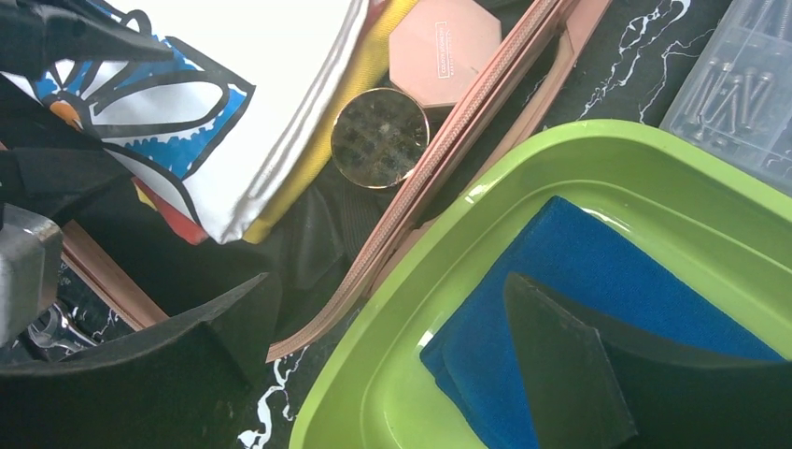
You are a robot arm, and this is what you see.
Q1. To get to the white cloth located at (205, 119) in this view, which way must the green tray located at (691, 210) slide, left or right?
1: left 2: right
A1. 1

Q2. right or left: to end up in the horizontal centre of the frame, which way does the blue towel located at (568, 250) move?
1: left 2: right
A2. 1

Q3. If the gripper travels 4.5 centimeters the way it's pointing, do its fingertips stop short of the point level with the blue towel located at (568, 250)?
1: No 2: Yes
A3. 2

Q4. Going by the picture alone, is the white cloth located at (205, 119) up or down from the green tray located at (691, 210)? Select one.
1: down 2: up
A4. 2

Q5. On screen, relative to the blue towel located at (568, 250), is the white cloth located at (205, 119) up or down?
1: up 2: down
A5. 1

